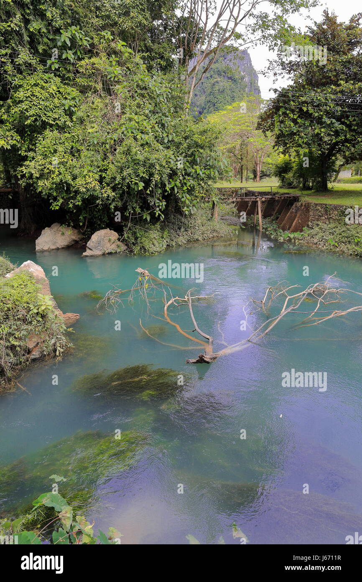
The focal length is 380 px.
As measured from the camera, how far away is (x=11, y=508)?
431 cm

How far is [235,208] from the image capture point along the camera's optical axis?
25.5 metres

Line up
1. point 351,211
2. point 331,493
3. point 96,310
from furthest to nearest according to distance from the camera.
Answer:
point 351,211
point 96,310
point 331,493

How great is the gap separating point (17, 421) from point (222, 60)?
25.4 metres

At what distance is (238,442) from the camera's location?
5488 mm

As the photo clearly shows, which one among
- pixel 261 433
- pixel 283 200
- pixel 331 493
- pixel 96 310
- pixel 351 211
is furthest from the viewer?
pixel 283 200

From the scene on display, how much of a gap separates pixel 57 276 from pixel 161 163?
19.1ft

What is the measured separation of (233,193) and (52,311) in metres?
21.0

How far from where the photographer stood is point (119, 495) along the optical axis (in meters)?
4.59

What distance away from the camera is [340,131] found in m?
17.3

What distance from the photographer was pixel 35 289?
7379 mm

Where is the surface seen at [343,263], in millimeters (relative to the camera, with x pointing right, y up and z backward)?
(6525, 1117, -15219)

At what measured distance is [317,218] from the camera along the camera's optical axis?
18562mm

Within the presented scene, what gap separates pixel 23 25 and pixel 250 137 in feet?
64.6

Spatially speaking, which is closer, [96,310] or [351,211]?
[96,310]

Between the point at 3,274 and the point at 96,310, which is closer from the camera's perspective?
the point at 3,274

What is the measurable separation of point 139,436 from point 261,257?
39.3 ft

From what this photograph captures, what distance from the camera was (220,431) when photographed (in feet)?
18.7

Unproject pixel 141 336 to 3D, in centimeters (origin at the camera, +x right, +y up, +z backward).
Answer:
(-95, -107, -900)

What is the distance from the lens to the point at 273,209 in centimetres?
2445

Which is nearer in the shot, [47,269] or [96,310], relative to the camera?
[96,310]

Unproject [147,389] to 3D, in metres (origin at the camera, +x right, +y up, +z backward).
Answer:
(-0.60, -1.77, -6.80)

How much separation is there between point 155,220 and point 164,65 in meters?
7.76
